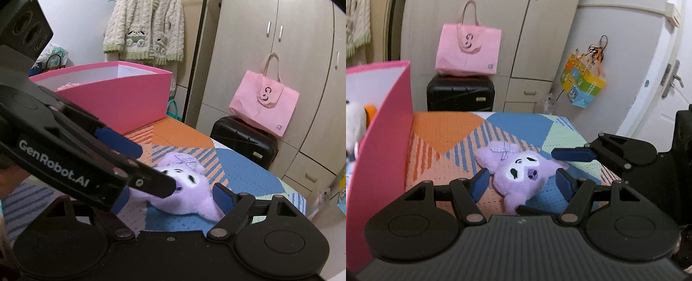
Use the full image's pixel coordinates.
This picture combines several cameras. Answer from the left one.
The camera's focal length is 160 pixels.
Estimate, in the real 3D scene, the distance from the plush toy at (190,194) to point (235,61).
~89.8 centimetres
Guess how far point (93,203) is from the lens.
~6.0 centimetres
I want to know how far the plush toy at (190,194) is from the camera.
~15.7 centimetres
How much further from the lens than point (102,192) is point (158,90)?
~25.2 centimetres
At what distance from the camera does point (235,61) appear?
~80.7 centimetres
